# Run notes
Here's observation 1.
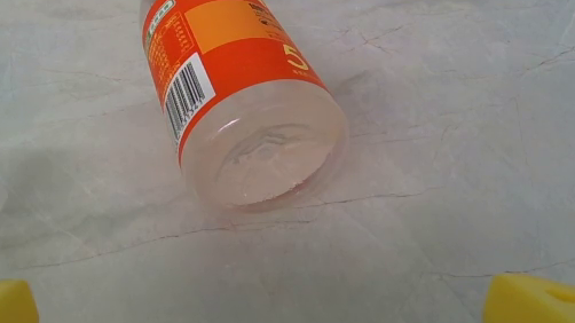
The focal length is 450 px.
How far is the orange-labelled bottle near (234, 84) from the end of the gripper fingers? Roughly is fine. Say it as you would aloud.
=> Three inches
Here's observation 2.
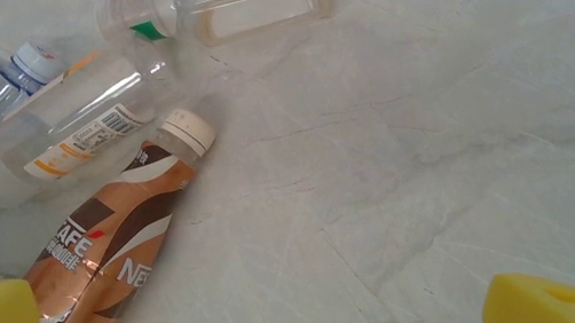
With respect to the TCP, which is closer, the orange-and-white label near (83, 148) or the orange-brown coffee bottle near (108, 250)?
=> The orange-brown coffee bottle
